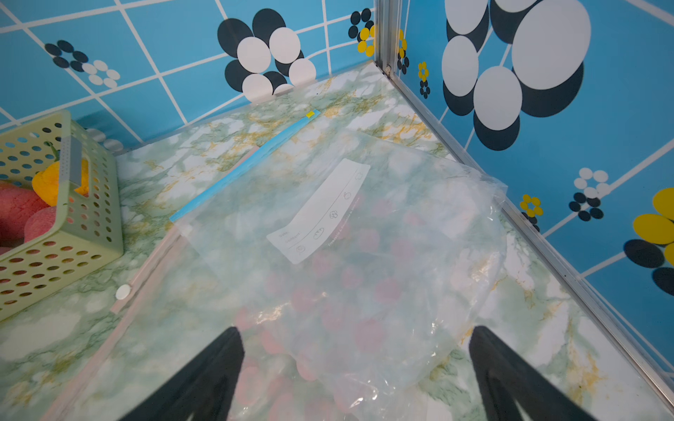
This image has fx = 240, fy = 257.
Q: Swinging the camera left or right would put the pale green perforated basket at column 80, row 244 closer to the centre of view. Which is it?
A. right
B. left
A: B
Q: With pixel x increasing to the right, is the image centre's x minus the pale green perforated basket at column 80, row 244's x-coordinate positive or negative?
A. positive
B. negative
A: A
